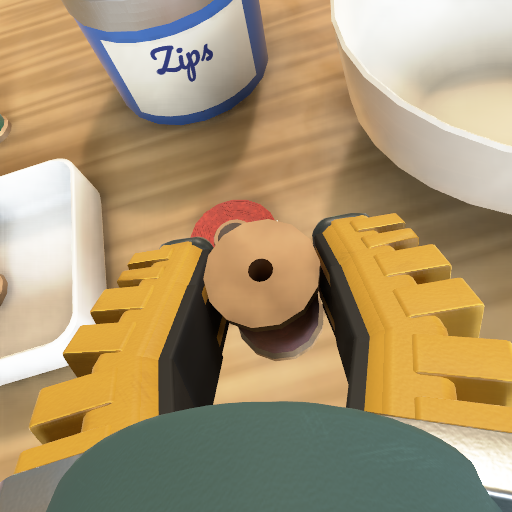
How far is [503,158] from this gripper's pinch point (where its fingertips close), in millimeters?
90

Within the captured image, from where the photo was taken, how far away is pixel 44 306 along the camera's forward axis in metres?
0.227

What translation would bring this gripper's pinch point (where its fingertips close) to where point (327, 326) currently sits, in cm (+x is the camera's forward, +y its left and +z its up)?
(7.8, -3.2, -2.6)

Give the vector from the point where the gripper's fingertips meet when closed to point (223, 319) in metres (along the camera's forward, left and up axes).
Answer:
(0.004, 0.015, -0.010)

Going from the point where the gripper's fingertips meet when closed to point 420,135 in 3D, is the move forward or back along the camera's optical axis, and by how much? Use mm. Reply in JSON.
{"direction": "forward", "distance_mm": 29}

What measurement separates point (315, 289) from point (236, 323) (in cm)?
2.2

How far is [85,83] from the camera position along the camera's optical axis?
1.042ft

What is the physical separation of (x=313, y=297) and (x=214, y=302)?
2.6 centimetres

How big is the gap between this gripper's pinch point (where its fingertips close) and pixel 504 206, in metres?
0.110

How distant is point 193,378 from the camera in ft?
0.300

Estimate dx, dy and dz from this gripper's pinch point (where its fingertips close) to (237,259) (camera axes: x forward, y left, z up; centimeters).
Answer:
(-1.1, 0.9, 0.9)

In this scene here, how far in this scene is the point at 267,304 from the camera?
99 mm

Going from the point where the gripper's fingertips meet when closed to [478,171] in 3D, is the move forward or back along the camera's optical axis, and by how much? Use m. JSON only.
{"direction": "forward", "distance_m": 0.025}

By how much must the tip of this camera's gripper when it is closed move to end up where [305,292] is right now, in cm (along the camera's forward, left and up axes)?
(-1.9, -0.8, 0.1)

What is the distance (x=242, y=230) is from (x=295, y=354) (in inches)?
1.94

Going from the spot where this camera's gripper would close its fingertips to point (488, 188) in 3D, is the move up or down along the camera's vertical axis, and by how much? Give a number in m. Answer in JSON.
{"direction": "up", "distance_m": 0.036}

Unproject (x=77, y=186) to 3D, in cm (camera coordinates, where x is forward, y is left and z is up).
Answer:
(22.4, 10.4, 4.1)

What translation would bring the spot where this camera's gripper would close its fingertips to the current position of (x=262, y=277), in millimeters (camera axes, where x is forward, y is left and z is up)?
(-2, 2, 4)

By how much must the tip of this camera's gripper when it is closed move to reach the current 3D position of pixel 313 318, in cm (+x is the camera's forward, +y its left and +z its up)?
(0.3, -1.4, -1.0)

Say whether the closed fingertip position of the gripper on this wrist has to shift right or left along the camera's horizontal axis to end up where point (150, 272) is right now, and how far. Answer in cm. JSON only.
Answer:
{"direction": "left", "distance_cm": 3.3}
